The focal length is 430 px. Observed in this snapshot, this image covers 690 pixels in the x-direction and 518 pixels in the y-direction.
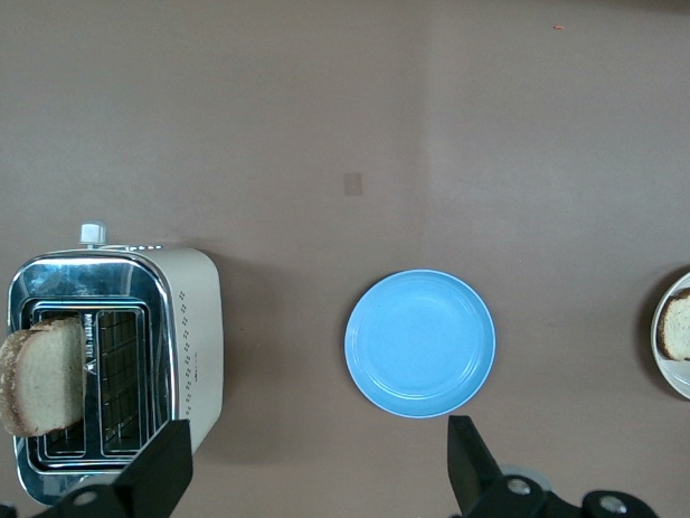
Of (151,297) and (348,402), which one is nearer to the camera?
(151,297)

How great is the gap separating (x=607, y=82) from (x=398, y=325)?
0.43m

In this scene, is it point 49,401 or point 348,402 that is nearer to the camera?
point 49,401

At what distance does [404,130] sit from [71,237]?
0.46 m

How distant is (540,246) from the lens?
0.58 m

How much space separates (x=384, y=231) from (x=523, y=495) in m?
0.49

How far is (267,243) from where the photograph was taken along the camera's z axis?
57.6cm

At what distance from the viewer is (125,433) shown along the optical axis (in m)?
0.43

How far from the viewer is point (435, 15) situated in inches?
22.09

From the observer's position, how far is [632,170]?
57.5 centimetres

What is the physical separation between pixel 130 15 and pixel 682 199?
77.0 cm

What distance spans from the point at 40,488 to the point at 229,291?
0.28 m

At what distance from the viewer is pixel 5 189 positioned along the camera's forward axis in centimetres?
56.7

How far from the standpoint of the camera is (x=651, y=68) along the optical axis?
1.863 ft

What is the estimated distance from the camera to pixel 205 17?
55.8 cm

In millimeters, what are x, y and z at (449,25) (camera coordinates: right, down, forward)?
(136, -305, 562)

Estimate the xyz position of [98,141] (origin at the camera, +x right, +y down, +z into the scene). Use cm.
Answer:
(-32.0, -15.3, 56.6)

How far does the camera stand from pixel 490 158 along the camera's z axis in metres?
0.57

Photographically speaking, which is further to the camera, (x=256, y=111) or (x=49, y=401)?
(x=256, y=111)

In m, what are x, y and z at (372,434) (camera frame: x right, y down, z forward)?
(0.039, 0.242, 0.592)

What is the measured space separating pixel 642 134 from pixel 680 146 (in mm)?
54
